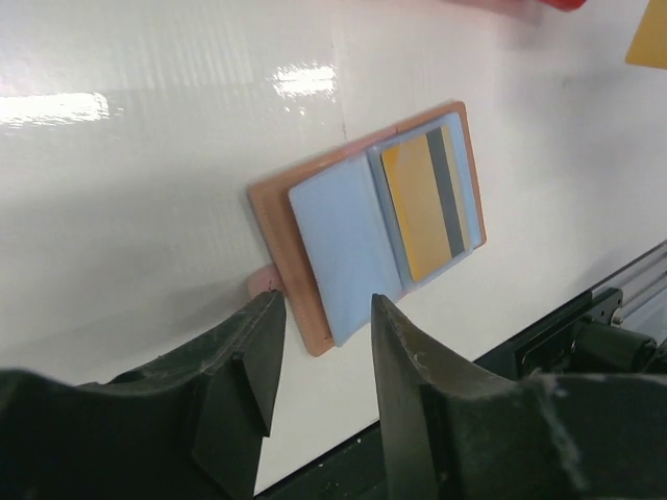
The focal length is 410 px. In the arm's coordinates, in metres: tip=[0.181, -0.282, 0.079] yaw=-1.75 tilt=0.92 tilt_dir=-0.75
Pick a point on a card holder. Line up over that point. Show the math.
Card holder: at (365, 223)
Where the gripper would land: (251, 268)
Offset right in the picture: about 0.064 m
Offset up in the picture: about 0.021 m
Picture right, in the arm's axes = (cos(yaw), sin(yaw)) = (cos(-1.75), sin(-1.75)) = (-0.178, -0.984)
Picture up, in the arm's axes = (-sin(yaw), cos(yaw)) = (0.984, -0.178)
Move = offset right * picture right + offset up * picture up = 0.064 * (-0.178, -0.984) + 0.021 * (0.984, -0.178) = (0.009, -0.067) m
New position = tip + move = (0.181, -0.282) + (0.009, -0.067) = (0.190, -0.349) m
Length of the move = sqrt(0.009^2 + (-0.067)^2) = 0.068 m
Lined up to begin with (within 0.02 m)? 0.068 >= 0.02, so no
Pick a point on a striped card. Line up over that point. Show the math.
Striped card: at (422, 203)
Where the gripper would land: (251, 268)
Offset right in the picture: about 0.109 m
Offset up in the picture: about 0.031 m
Picture right, in the arm's axes = (cos(yaw), sin(yaw)) = (cos(-1.75), sin(-1.75)) = (-0.178, -0.984)
Picture up, in the arm's axes = (-sin(yaw), cos(yaw)) = (0.984, -0.178)
Move = offset right * picture right + offset up * picture up = 0.109 * (-0.178, -0.984) + 0.031 * (0.984, -0.178) = (0.011, -0.113) m
New position = tip + move = (0.181, -0.282) + (0.011, -0.113) = (0.192, -0.395) m
Length of the move = sqrt(0.011^2 + (-0.113)^2) = 0.114 m
Lined up to begin with (within 0.02 m)? 0.114 >= 0.02, so no
